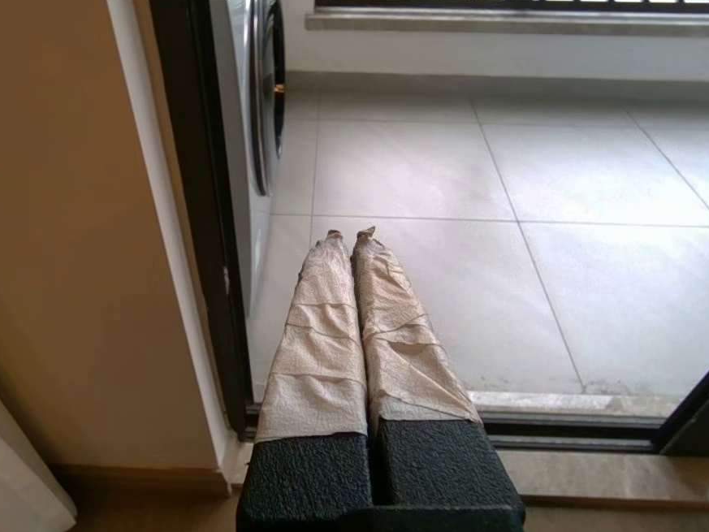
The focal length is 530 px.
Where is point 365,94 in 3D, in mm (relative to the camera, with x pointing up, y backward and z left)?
(658, -2077, -37)

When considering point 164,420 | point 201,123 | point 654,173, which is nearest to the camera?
point 201,123

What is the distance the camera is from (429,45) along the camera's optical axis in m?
2.006

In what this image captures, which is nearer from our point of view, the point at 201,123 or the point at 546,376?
the point at 201,123

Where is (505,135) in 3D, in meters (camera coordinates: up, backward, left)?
(0.449, -1.901, -0.513)

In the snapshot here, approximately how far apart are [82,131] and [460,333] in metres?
0.993

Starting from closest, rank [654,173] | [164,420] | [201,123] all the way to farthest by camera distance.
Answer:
[201,123], [164,420], [654,173]

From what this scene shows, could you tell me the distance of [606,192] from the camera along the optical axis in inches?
66.67

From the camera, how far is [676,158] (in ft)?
6.041

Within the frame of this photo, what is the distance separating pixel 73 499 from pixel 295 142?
4.240ft

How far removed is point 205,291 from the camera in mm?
706

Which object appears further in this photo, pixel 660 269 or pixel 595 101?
pixel 595 101

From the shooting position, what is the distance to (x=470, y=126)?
1931 millimetres

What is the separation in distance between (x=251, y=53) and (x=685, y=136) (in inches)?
66.66

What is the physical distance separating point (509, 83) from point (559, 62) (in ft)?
0.612

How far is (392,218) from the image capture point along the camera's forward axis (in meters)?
1.555

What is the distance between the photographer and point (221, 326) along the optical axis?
756 mm

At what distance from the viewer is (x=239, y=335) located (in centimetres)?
80.6

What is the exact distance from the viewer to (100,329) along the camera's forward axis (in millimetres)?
628

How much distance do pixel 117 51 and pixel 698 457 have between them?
1.156 meters

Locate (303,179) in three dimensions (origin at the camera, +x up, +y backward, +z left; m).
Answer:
(0.273, -1.677, 0.166)

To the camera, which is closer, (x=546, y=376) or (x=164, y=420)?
(x=164, y=420)

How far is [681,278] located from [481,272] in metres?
0.517
